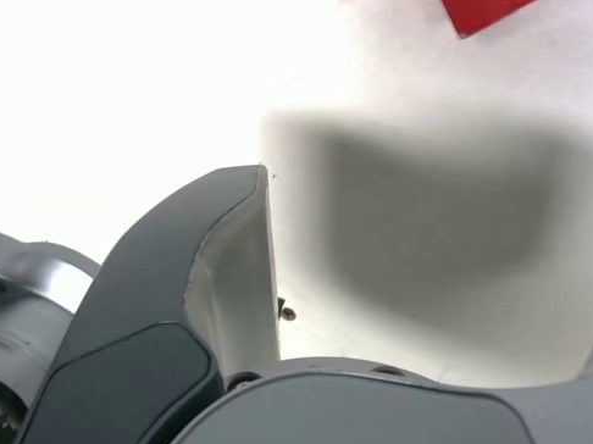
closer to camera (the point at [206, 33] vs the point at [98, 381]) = point at [98, 381]
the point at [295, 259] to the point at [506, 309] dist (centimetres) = 10.1
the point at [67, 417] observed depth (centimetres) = 6.2
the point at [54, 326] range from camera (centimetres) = 26.6
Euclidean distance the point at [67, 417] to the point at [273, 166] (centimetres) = 16.4
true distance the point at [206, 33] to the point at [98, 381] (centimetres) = 16.0
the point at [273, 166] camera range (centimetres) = 21.6
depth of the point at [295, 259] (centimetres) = 24.2
